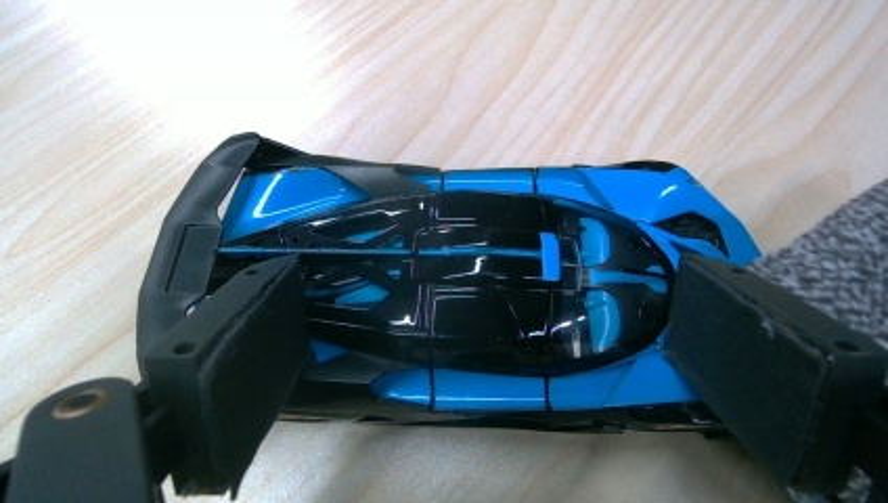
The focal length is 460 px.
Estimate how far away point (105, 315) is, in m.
0.136
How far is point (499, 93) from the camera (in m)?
0.172
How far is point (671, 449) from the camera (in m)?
0.116
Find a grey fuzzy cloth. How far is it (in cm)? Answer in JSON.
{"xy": [847, 292], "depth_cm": 11.3}
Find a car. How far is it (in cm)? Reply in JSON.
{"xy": [489, 275], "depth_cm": 10.3}
